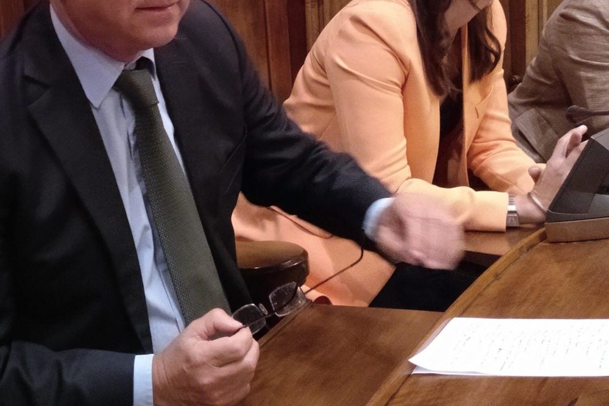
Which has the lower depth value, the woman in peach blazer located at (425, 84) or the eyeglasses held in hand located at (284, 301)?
The eyeglasses held in hand
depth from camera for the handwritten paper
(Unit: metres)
About 1.93m
